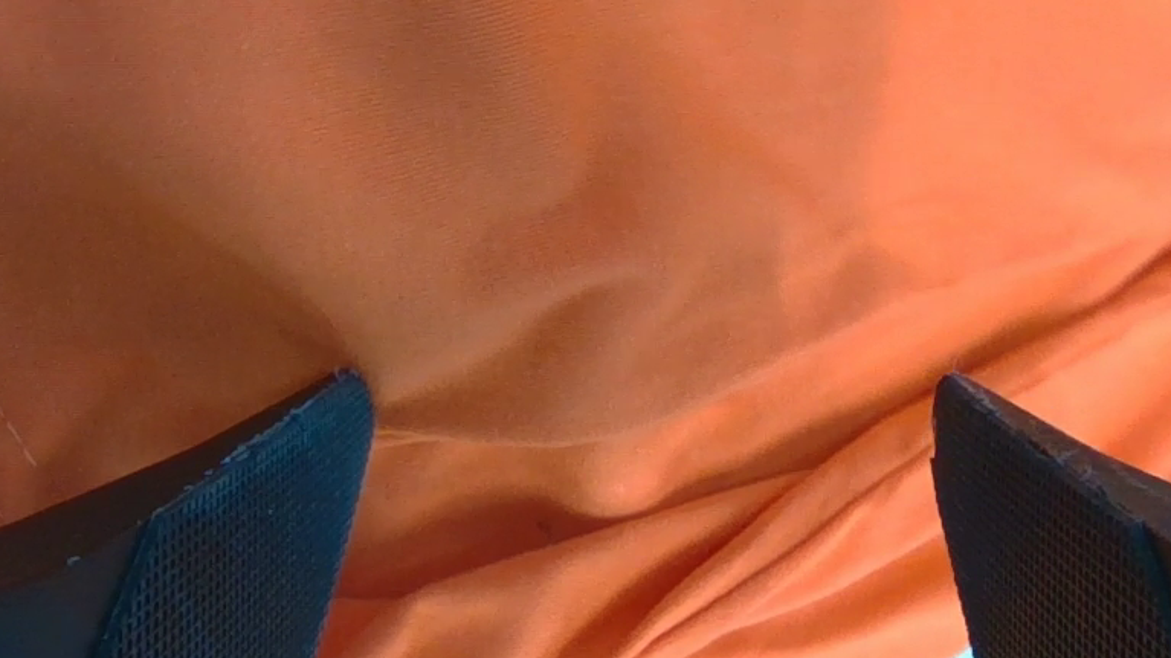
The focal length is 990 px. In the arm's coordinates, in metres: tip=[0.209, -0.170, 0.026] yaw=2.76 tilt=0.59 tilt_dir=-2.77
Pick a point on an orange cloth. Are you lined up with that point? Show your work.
Orange cloth: at (658, 77)
Spot straight below the gripper: (598, 343)
Offset right in the picture: about 0.012 m
Offset up in the picture: about 0.043 m
Picture right, in the arm's axes = (cos(yaw), sin(yaw)) = (cos(2.76), sin(2.76)) = (-0.928, 0.372)
Picture up, in the arm's axes = (-sin(yaw), cos(yaw)) = (-0.372, -0.928)
Move = offset right * picture right + offset up * picture up = 0.012 * (-0.928, 0.372) + 0.043 * (-0.372, -0.928) = (-0.027, -0.035) m
New position = tip + move = (0.209, -0.170) + (-0.027, -0.035) = (0.182, -0.205) m
Distance to move = sqrt((-0.027)^2 + (-0.035)^2) = 0.044 m
Lined up (within 0.02 m)? 0.044 >= 0.02, so no
